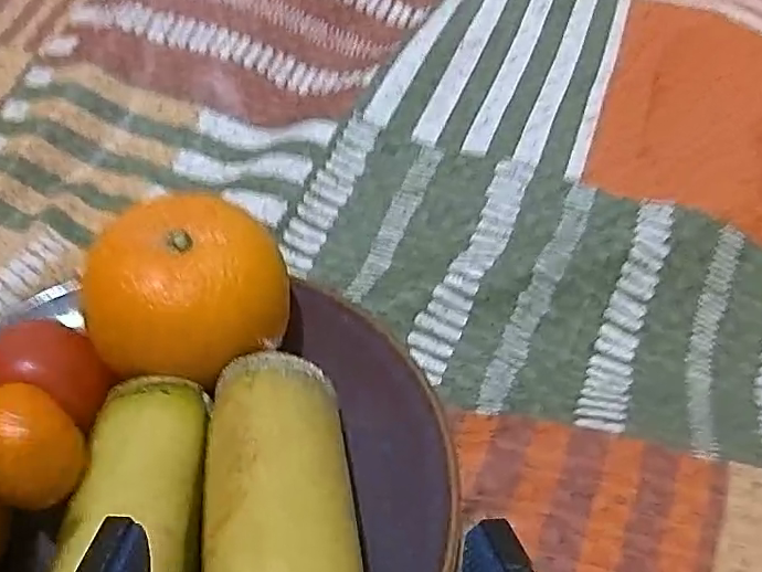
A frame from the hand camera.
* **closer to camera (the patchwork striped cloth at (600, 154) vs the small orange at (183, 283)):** small orange
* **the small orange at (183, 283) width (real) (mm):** 64
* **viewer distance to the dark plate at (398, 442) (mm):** 191
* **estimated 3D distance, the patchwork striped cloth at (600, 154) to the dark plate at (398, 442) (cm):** 17.2
